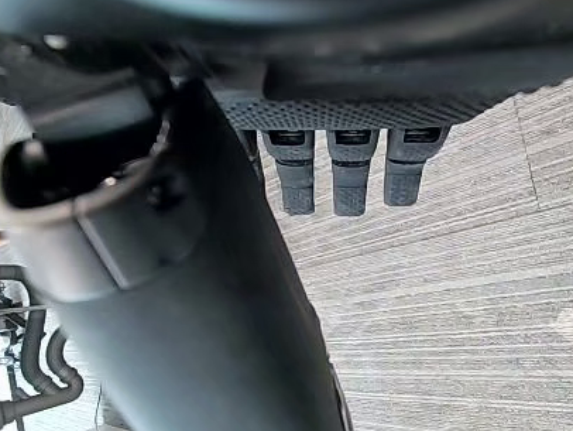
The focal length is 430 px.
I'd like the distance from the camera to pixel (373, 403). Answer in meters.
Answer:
The z-distance from the camera to pixel (373, 403) is 0.792m.
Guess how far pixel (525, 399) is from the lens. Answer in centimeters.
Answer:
Pixel (525, 399) is at a depth of 58.7cm.
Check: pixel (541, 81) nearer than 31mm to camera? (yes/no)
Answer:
no
